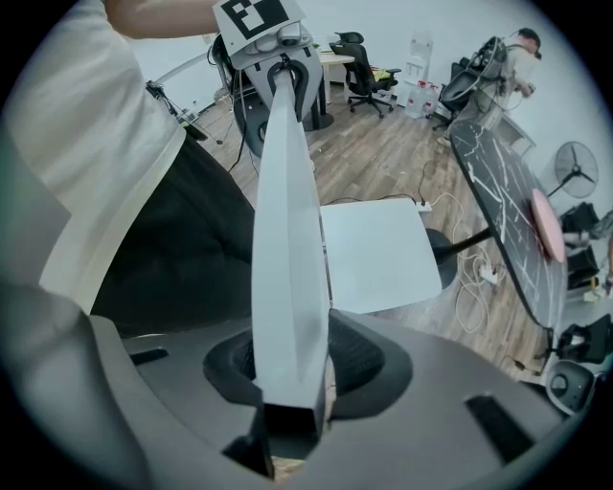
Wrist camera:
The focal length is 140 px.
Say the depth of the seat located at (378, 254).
Its depth is about 43.6 centimetres.

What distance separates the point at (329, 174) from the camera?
I'd estimate 114.1 centimetres.

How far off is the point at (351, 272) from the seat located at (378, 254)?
About 10.9 centimetres.

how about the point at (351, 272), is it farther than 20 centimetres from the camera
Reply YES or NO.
YES

